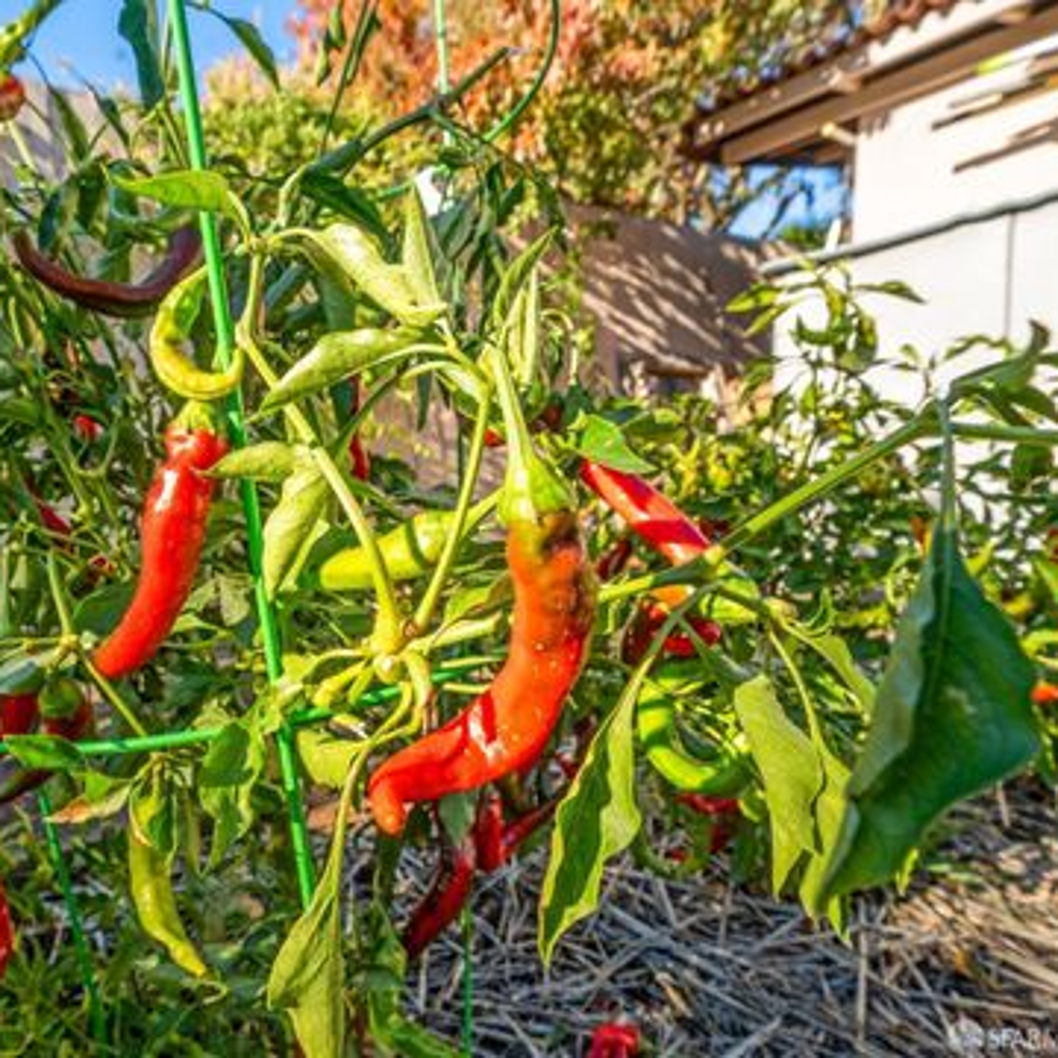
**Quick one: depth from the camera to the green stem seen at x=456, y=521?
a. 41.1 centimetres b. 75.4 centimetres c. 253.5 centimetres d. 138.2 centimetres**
a.

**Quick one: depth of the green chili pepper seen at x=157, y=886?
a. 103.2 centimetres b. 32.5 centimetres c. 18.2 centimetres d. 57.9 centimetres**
d.

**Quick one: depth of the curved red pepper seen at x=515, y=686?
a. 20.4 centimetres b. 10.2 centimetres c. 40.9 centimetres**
c.

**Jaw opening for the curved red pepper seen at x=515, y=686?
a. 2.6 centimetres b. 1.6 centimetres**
a.

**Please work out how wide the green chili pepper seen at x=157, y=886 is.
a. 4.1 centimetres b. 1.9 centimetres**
b.

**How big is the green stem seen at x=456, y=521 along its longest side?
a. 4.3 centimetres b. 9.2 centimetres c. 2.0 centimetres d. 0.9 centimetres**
b.

